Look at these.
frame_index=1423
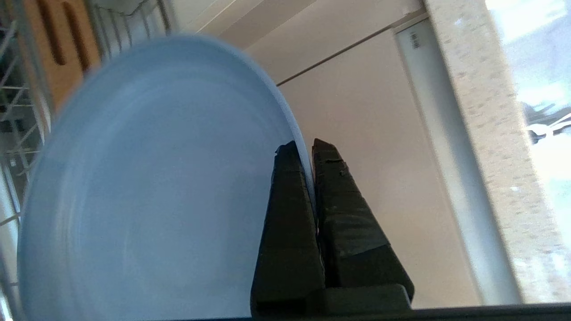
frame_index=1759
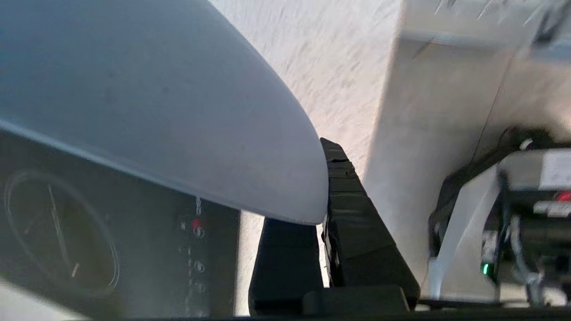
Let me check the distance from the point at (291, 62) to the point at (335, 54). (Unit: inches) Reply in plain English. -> Somewhere around 1.1 inches.
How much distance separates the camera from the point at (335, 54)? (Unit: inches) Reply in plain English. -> Its depth is about 6.9 inches.
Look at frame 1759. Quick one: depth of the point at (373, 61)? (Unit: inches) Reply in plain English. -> Around 6.6 inches.
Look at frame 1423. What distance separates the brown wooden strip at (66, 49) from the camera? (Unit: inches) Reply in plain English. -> I'd estimate 9.3 inches.
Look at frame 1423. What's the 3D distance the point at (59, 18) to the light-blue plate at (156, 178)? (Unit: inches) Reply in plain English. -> That's roughly 6.4 inches.
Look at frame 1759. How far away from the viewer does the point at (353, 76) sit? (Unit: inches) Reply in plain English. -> 6.9 inches.
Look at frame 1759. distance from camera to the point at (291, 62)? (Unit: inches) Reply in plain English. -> Somewhere near 7.3 inches.
